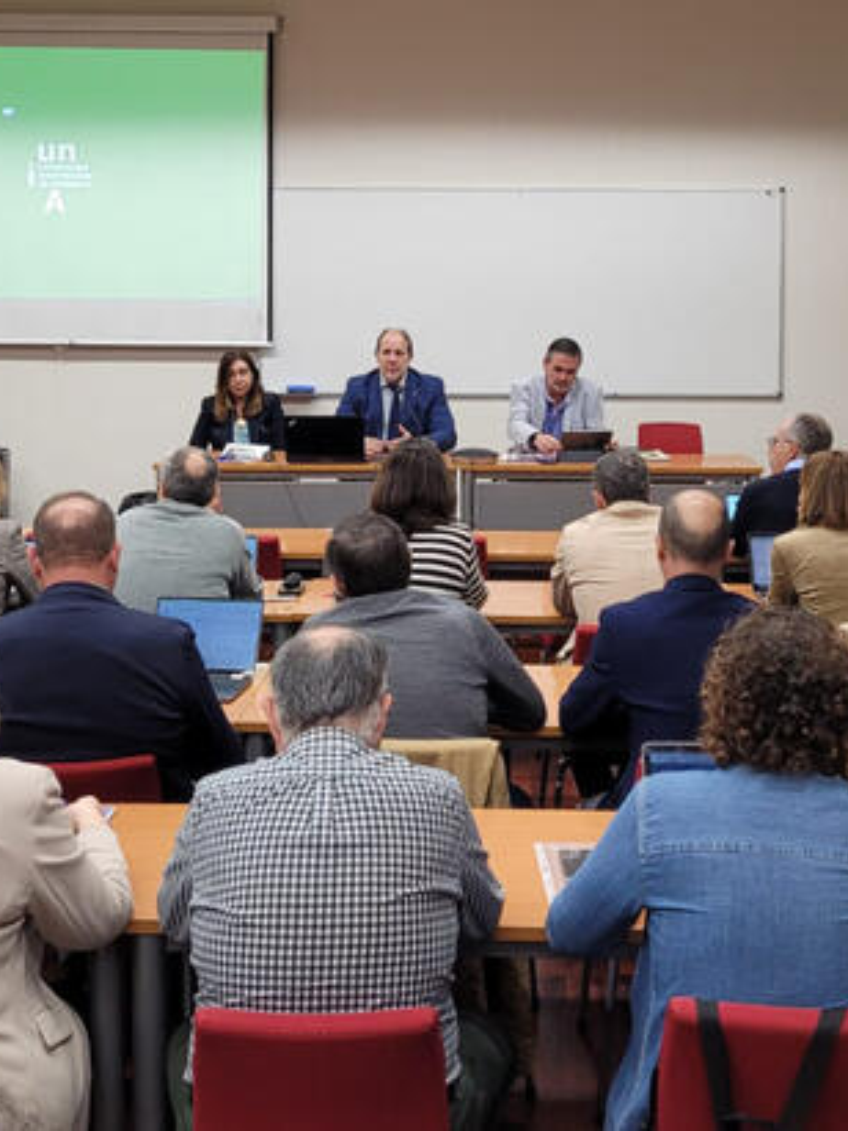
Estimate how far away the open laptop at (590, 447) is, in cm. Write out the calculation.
Endpoints: (561, 446), (614, 445)
Actual size ≈ 25.2 cm
Apparent size = √((614 − 561)² + (446 − 445)²) = 53 px
Focal length ≈ 1850 px
Depth = focal length × actual size ÷ apparent size = 1850 × 25.2 ÷ 53 = 879.6 cm
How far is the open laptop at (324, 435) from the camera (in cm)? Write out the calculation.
Endpoints: (284, 438), (365, 438)
Actual size ≈ 36.6 cm
Apparent size = 365 − 284 = 81 px
Depth = focal length × actual size ÷ apparent size = 1850 × 36.6 ÷ 81 = 835.9 cm
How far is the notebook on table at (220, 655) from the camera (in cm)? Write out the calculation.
Endpoints: (156, 612), (263, 612)
Actual size ≈ 28.4 cm
Apparent size = 263 − 156 = 107 px
Depth = focal length × actual size ÷ apparent size = 1850 × 28.4 ÷ 107 = 491.0 cm
